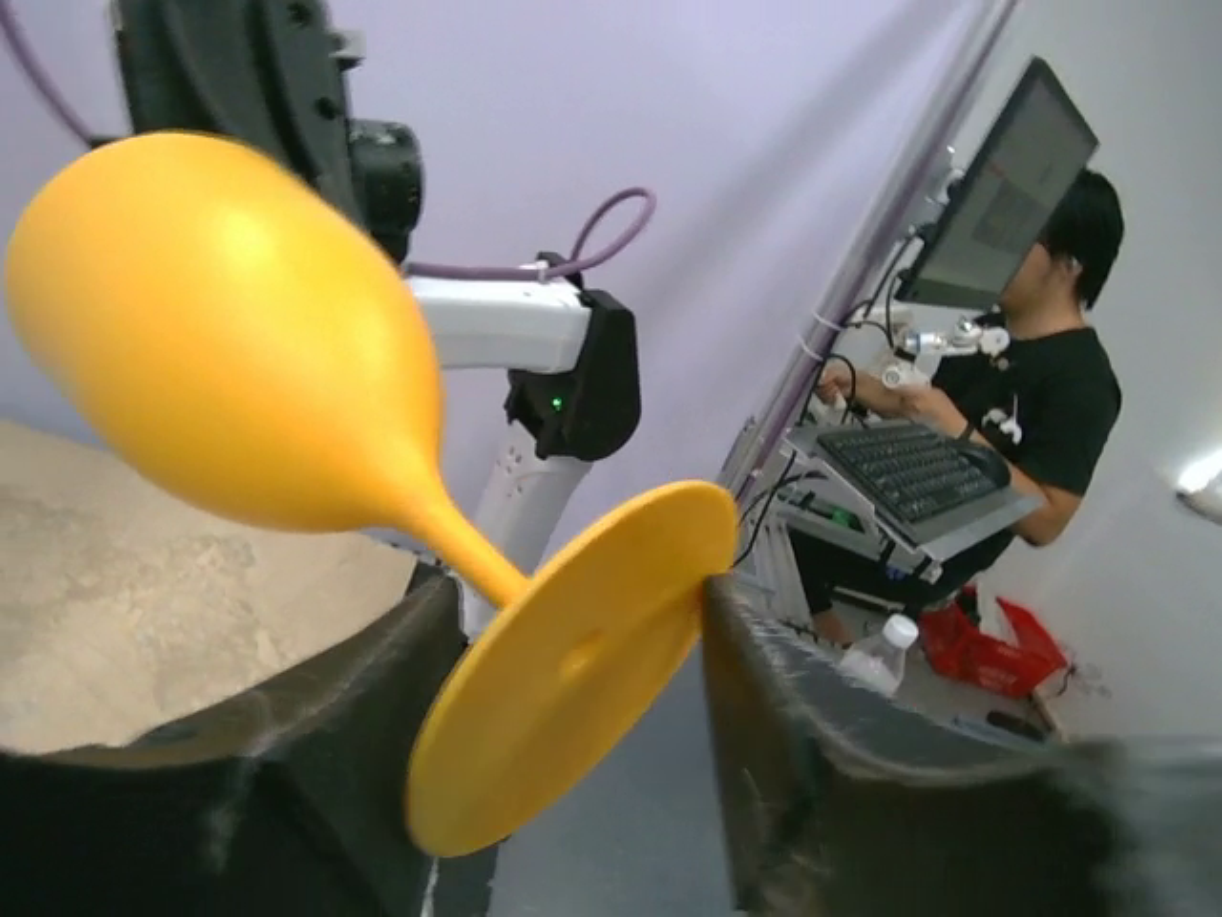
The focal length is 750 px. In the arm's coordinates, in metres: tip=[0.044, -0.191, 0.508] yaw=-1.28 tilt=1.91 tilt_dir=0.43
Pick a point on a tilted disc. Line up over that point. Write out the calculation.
Tilted disc: pixel (573, 669)
Where the gripper would land: below the image
Error right in the image ≈ -0.002 m
Error up in the image ≈ -0.027 m (measured in the arm's xy plane; from this camera angle, the point appears above the landing spot)
Image right, in the arm's axes = (cos(yaw), sin(yaw)) = (cos(-1.28), sin(-1.28)) = (0.287, -0.958)
Image up, in the arm's axes = (-sin(yaw), cos(yaw)) = (0.958, 0.287)
Move = error right × image right + error up × image up = -0.002 × (0.287, -0.958) + (-0.027) × (0.958, 0.287) = (-0.026, -0.006) m
New position = tip + move = (0.044, -0.191) + (-0.026, -0.006) = (0.018, -0.197) m
Length of the move = √((-0.026)² + (-0.006)²) = 0.027 m
Lined up to begin with (within 0.02 m)? 0.027 ≥ 0.02, so no
